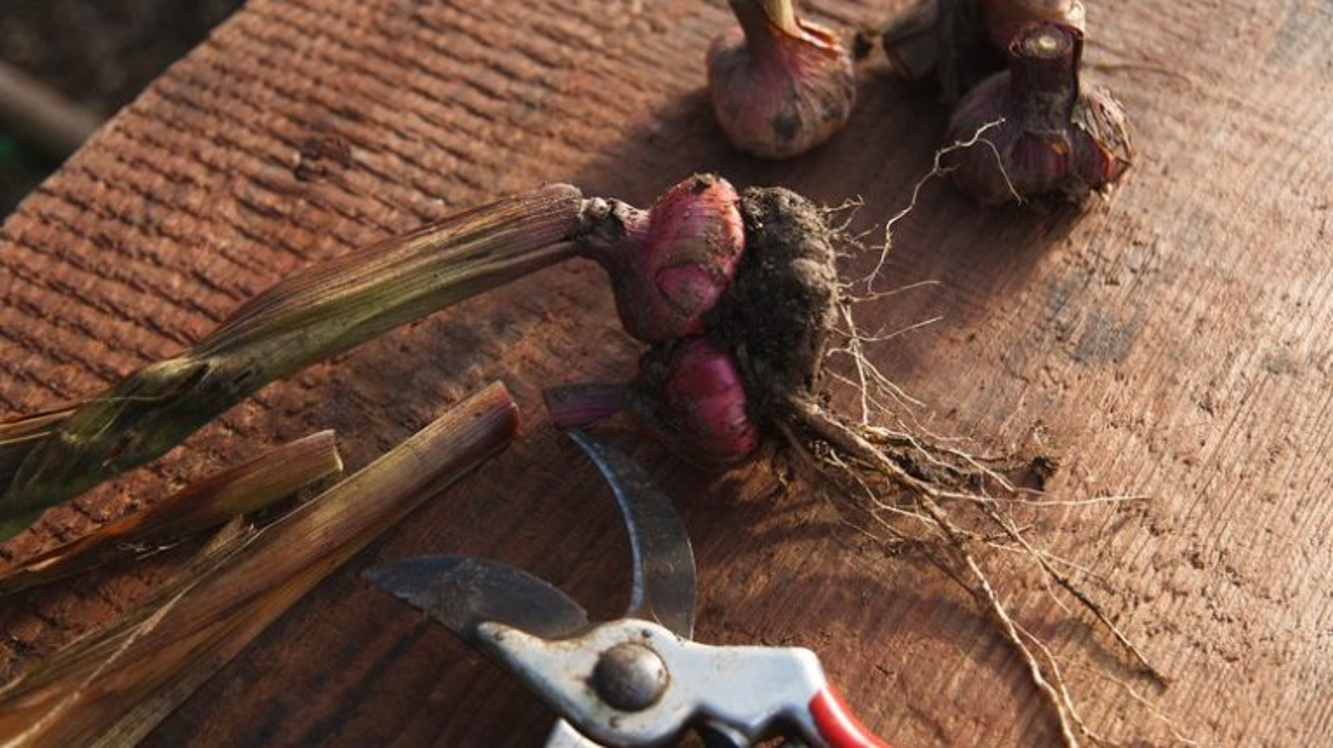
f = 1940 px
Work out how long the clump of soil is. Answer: 1.8 inches
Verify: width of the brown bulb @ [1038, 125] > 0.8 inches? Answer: Yes
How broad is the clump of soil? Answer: 0.9 inches
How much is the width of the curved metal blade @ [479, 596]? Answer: 0.6 inches
